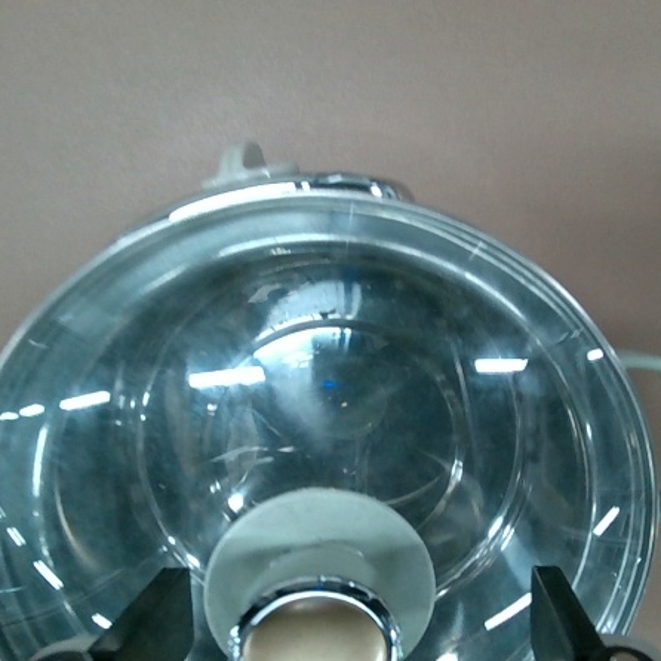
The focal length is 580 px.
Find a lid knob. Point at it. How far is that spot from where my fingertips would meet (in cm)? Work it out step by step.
Where the fingertips would meet: pixel (362, 579), depth ≈ 16.4 cm
Lid knob: pixel (313, 652), depth ≈ 14.1 cm
Forward = object depth − fingertip depth = 14.1 − 16.4 = -2.3 cm
Right of the fingertips ≈ -1.1 cm
Down from the fingertips ≈ 1.0 cm
Distance = √(forward² + right² + down²) = √((-2.3)² + (-1.1)² + 1.0²) = 2.7 cm
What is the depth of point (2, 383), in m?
0.176
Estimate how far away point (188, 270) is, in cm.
18.7
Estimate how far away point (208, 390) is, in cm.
21.7
